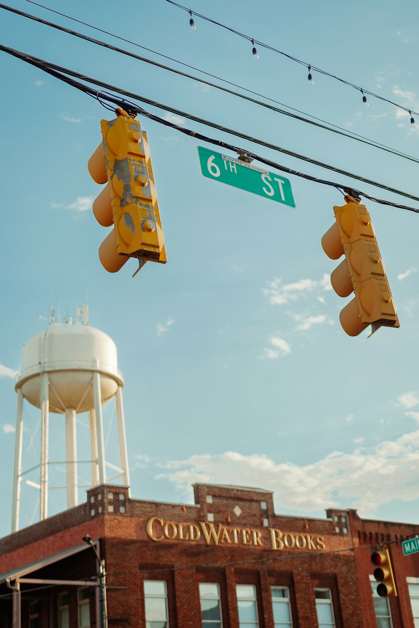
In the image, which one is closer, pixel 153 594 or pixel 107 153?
pixel 107 153

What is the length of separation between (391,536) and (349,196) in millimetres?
26819

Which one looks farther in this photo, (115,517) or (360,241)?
(115,517)

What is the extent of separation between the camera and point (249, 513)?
97.4 feet

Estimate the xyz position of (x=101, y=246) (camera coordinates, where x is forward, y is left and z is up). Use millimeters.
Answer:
(7586, 1054, 657)

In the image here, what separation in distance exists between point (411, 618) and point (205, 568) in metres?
10.2

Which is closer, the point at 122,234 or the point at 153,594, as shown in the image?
the point at 122,234

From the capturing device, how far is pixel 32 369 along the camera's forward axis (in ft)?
116

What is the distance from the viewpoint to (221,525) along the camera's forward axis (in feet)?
93.8

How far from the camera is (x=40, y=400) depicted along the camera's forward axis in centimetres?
3603

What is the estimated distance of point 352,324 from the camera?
841 cm

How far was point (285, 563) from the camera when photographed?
97.3ft

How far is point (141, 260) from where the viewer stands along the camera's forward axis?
287 inches

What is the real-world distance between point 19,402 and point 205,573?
13.4m

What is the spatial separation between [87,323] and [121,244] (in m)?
32.2

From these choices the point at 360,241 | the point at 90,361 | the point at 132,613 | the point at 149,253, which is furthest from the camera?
the point at 90,361

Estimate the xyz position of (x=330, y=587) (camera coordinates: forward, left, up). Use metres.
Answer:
(30.59, -4.78, -10.78)

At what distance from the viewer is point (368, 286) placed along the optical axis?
8.40m

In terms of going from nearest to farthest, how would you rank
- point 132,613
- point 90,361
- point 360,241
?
point 360,241, point 132,613, point 90,361

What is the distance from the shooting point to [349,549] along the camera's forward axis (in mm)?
27297

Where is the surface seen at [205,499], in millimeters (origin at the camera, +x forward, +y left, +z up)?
(28484, 131, -6799)

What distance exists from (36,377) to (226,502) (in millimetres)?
11225

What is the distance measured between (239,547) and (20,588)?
7.96 metres
